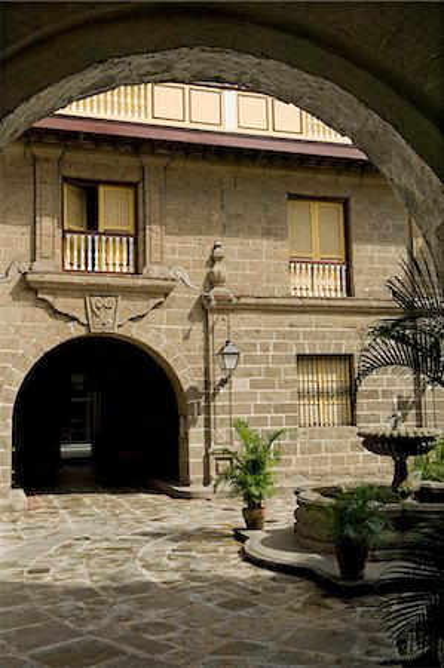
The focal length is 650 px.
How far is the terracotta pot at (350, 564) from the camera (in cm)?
552.7
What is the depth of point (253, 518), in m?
8.070
